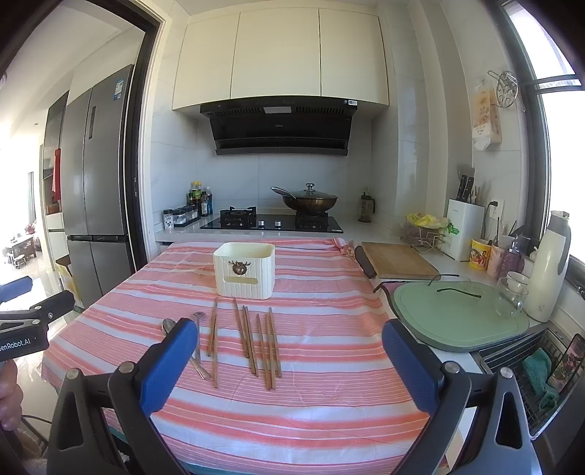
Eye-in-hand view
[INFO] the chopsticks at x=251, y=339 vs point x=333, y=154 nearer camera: The chopsticks at x=251, y=339
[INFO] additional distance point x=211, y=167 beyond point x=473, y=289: 1.0 m
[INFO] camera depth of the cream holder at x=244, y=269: 0.6 m
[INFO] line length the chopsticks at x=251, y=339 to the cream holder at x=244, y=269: 0.2 m
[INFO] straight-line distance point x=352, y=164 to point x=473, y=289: 1.2 m
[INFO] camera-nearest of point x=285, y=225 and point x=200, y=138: Point x=285, y=225
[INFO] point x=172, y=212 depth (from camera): 1.1 m
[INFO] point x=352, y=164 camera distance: 1.4 m
